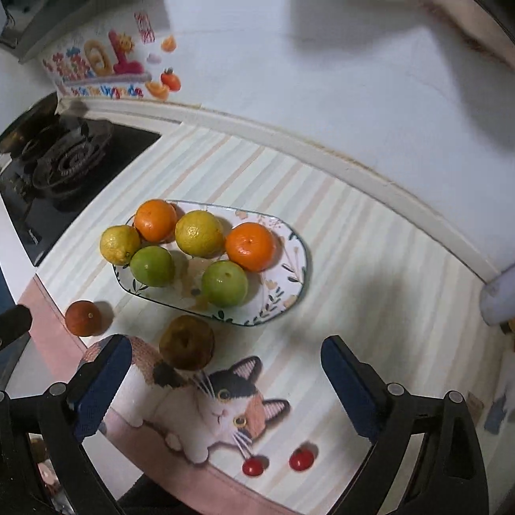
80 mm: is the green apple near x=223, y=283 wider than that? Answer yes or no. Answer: No.
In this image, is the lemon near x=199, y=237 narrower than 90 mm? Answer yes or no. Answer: Yes.
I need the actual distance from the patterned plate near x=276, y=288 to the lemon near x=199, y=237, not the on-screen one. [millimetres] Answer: 118 mm.
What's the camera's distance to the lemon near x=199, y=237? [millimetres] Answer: 298 mm.
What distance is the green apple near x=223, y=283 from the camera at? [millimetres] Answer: 264 mm.
